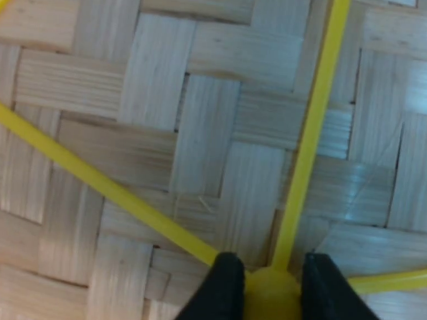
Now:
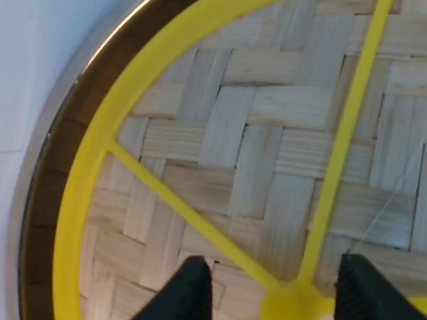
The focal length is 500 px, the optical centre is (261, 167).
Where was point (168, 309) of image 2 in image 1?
on the gripper
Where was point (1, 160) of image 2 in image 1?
hidden
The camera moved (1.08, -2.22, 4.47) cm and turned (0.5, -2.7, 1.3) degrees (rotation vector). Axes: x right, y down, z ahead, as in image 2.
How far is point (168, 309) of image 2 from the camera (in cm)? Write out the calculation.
Same point in image 1: it moves with the camera, so can't triangulate
Estimated depth ≈ 9.0 cm
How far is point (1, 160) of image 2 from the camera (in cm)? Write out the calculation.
Same point in image 1: hidden, so can't triangulate
Estimated depth ≈ 20.7 cm
